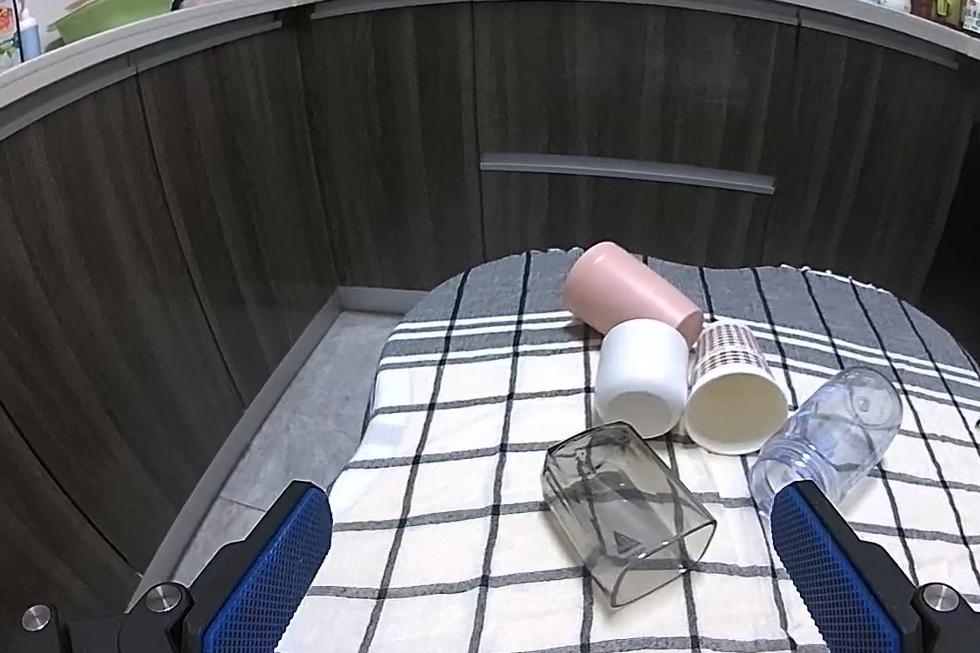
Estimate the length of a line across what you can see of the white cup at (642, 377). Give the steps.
True span ≈ 6.3 cm
Endpoints: (597, 367), (687, 387)
Apparent span = √((687 − 597)² + (387 − 367)²) = 92 px
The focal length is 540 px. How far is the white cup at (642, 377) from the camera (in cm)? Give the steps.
Depth = focal length × true span ÷ apparent span = 540 × 6.3 ÷ 92 = 37.0 cm
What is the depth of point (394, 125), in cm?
100.5
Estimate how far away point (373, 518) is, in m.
0.32
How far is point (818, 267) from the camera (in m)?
1.05
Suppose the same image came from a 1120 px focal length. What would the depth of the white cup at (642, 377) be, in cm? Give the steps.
Depth = focal length × true span ÷ apparent span = 1120 × 6.3 ÷ 92 = 76.7 cm
